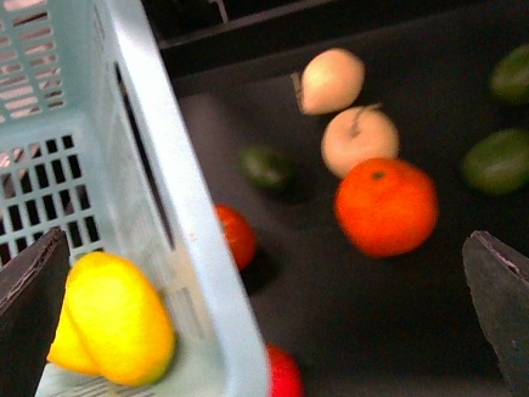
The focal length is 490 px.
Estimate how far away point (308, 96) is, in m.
0.655
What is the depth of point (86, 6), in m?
0.273
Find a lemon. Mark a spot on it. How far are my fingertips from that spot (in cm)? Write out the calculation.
Where the fingertips would meet: at (260, 248), depth ~ 10.0 cm
Lemon: at (110, 317), depth ~ 28.2 cm
Forward = object depth - fingertip depth = 28.2 - 10.0 = 18.2 cm
Right of the fingertips ~ -7.3 cm
Down from the fingertips ~ 8.1 cm
Distance = sqrt(forward**2 + right**2 + down**2) = sqrt(18.2**2 + (-7.3)**2 + 8.1**2) = 21.2 cm
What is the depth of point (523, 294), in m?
0.081
